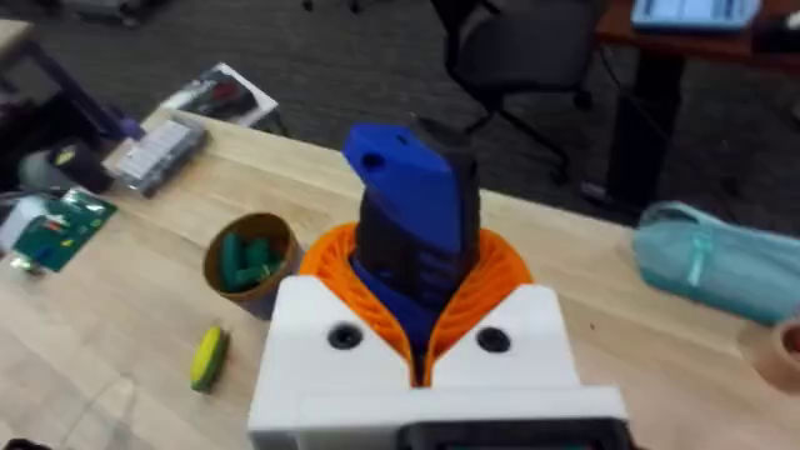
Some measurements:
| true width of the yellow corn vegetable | 0.04 m |
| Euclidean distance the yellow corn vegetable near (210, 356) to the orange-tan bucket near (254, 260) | 0.15 m |
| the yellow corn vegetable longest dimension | 0.09 m |
